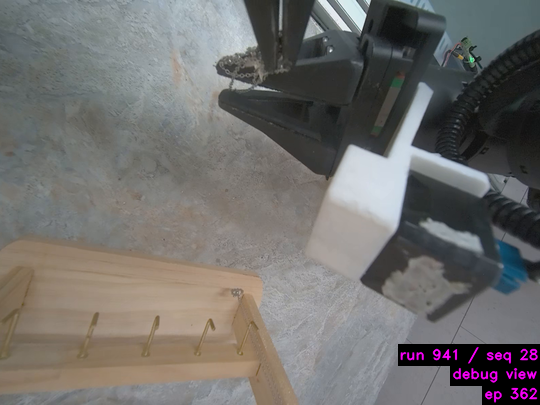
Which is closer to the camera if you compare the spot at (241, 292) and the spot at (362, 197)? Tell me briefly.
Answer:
Should be the spot at (362, 197).
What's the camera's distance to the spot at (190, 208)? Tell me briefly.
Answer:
Roughly 26.3 centimeters from the viewpoint.
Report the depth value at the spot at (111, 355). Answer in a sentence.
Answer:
The depth is 18.1 centimeters.
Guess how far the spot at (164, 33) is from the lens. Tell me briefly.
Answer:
Estimated at 21.3 centimeters.
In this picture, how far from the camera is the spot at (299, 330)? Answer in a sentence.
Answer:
The camera is 37.4 centimeters from the spot at (299, 330).
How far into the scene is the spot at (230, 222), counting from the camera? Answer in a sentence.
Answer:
It's 28.5 centimeters away.
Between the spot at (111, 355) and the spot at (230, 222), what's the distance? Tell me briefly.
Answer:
Roughly 15.1 centimeters.
